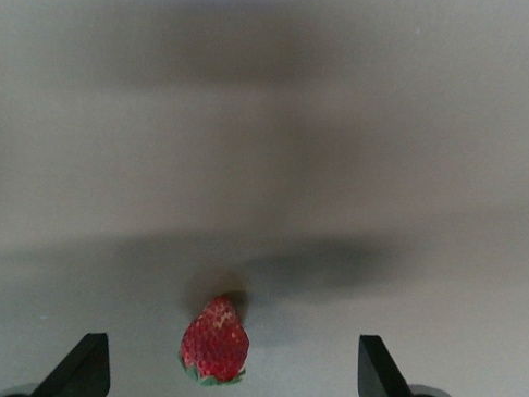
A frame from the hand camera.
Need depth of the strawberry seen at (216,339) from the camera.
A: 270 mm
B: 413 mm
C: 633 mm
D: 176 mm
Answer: D
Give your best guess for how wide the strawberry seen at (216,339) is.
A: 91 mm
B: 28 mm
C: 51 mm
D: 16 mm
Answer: B
